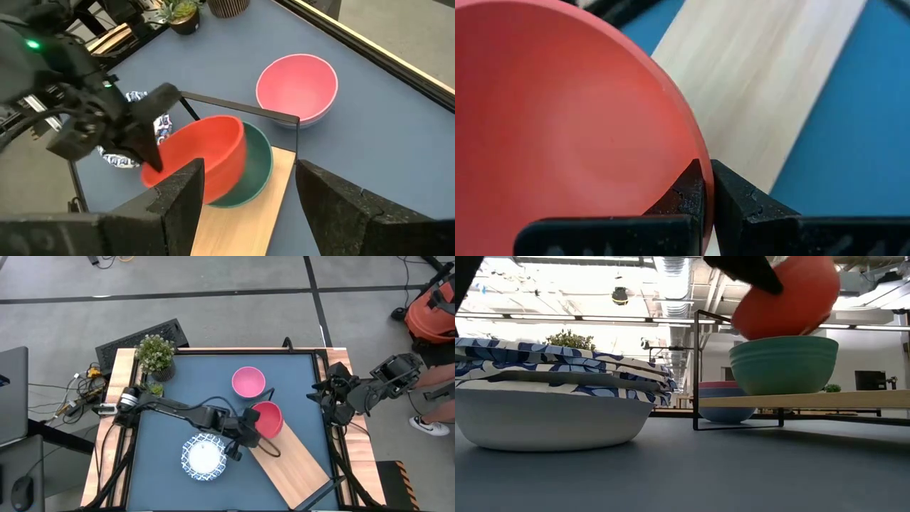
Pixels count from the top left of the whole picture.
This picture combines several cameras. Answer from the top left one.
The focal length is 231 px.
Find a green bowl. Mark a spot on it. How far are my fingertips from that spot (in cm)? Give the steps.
Where the fingertips would meet: at (252, 168), depth: about 10.9 cm
Green bowl: at (257, 168), depth: about 37.4 cm
Forward = object depth - fingertip depth = 37.4 - 10.9 = 26.5 cm
Right of the fingertips: about 3.4 cm
Down from the fingertips: about 4.6 cm
Straight-line distance = sqrt(forward^2 + right^2 + down^2) = sqrt(26.5^2 + 3.4^2 + 4.6^2) = 27.1 cm
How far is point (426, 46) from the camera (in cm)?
142.8
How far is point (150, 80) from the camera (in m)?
0.653
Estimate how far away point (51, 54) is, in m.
0.220
